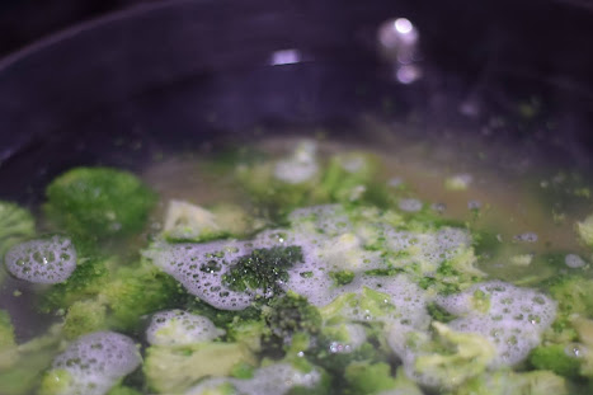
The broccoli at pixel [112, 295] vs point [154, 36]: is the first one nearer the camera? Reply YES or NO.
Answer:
YES
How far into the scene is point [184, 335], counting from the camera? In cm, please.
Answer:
The depth is 32.6 cm.
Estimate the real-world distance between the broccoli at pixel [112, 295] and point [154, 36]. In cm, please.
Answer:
roughly 11.3 cm
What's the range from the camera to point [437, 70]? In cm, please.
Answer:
Somewhere near 43.9 cm.
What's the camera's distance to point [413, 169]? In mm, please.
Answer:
Roughly 398 mm from the viewpoint.
